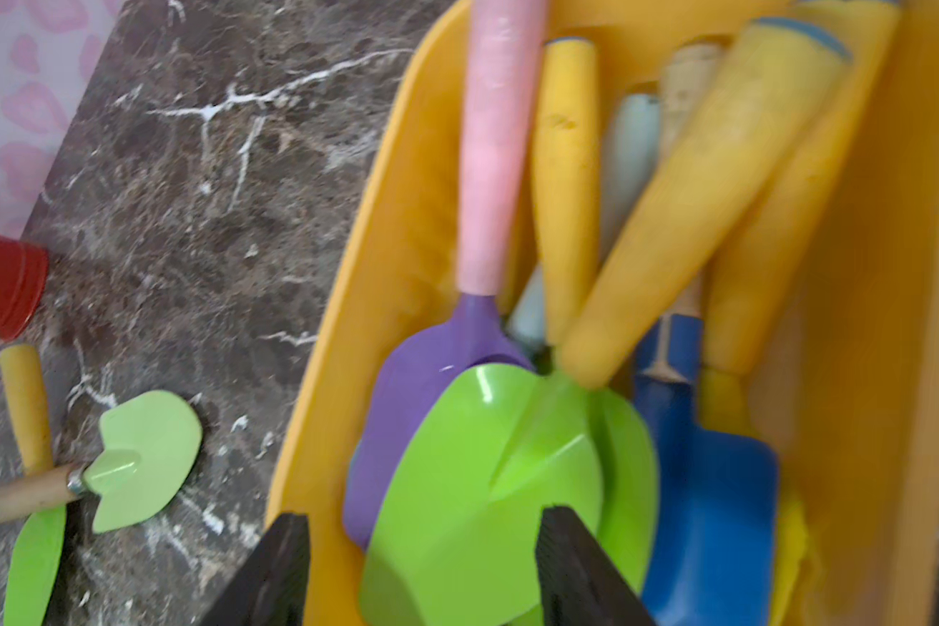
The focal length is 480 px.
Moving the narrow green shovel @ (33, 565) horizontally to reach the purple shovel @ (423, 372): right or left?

right

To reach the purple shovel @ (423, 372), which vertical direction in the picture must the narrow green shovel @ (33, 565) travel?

up

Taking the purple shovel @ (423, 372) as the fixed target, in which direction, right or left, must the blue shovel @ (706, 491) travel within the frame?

left

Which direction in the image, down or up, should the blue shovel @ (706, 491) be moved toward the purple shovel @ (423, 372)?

up

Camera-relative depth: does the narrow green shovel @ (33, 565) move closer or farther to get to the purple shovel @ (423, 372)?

closer

